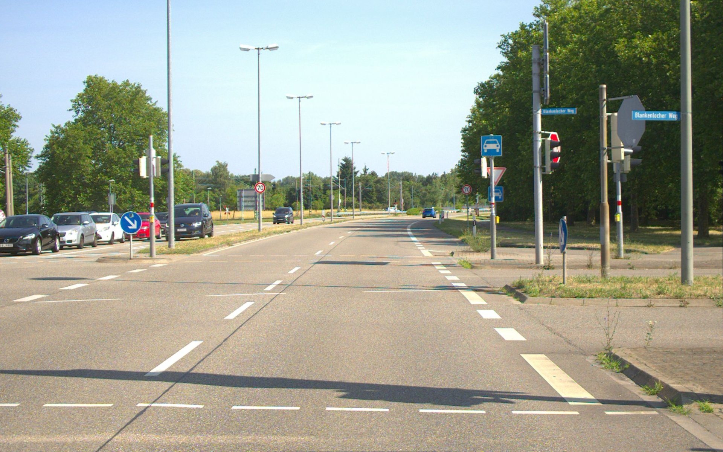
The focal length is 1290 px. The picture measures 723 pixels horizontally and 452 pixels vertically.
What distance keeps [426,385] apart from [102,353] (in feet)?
12.9

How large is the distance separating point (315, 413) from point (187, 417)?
3.17 ft

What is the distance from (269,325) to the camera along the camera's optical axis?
1652 centimetres

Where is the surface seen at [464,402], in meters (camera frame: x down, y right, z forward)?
(1.41, 0.82, 10.08)

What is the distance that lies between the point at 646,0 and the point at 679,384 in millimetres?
55318

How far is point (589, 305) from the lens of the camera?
786 inches

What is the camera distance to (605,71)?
6449cm

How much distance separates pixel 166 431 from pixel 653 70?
56071mm

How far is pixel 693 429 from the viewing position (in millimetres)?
9019

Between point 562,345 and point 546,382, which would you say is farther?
point 562,345

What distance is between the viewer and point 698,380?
436 inches

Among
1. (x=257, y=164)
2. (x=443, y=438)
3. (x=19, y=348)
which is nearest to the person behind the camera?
(x=443, y=438)

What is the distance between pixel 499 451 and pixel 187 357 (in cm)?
549

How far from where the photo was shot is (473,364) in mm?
12708

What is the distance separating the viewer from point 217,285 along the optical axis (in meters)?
24.7

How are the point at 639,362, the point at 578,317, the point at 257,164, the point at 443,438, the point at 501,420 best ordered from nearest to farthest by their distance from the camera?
1. the point at 443,438
2. the point at 501,420
3. the point at 639,362
4. the point at 578,317
5. the point at 257,164

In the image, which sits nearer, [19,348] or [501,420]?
[501,420]

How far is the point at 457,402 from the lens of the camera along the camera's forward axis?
10.1 m

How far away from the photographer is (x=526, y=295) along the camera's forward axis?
21.6m

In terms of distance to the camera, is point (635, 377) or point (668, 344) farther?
point (668, 344)

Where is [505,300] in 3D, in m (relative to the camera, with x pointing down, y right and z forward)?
(1.28, 2.40, 21.18)

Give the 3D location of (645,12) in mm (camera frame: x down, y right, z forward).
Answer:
(-10216, 14143, 63668)

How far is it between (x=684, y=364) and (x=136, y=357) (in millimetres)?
5395
